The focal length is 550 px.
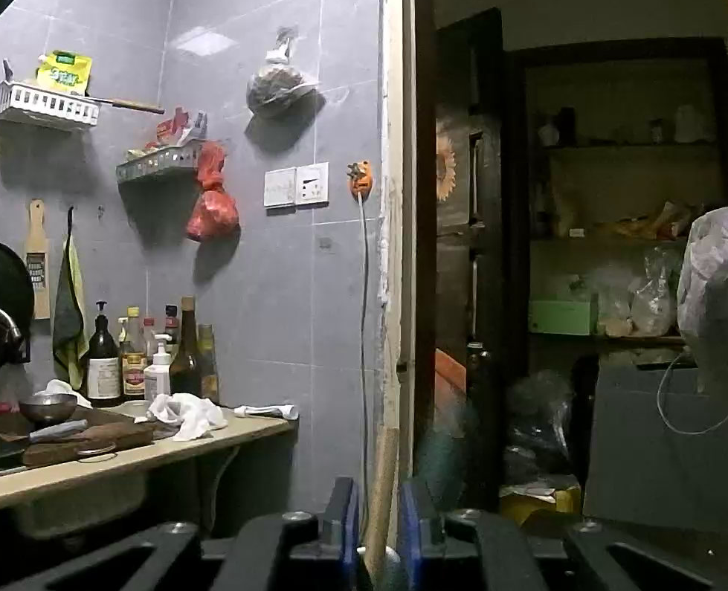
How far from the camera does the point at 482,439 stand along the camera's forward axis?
5.500 feet

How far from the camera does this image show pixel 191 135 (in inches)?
49.54

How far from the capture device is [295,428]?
3.773 ft

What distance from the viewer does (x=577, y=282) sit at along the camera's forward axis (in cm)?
197.4

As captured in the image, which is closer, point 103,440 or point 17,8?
point 103,440

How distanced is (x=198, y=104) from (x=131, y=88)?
0.711 feet

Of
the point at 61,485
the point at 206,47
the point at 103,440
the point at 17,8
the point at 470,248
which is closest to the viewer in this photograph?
the point at 61,485

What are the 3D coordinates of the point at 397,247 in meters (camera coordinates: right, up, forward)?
(0.063, 0.091, 1.052)

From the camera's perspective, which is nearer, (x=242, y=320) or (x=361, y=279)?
(x=361, y=279)

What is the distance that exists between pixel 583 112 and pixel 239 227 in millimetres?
1452

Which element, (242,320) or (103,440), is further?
(242,320)

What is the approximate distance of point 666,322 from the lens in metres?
1.792

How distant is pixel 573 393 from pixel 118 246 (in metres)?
1.519

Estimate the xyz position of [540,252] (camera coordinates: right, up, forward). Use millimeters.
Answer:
(674, 175, 2037)

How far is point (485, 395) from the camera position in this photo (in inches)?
66.20

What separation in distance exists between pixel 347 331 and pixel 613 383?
614mm

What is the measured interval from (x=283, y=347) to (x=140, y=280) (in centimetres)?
50.5

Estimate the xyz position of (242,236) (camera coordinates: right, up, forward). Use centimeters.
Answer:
(-27.5, 13.7, 123.3)

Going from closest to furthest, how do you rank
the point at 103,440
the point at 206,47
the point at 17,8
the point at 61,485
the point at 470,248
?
the point at 61,485
the point at 103,440
the point at 17,8
the point at 206,47
the point at 470,248

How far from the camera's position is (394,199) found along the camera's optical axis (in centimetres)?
105.4

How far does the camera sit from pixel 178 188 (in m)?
1.344

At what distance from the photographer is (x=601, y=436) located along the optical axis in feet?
3.826

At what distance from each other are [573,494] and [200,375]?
47.02 inches
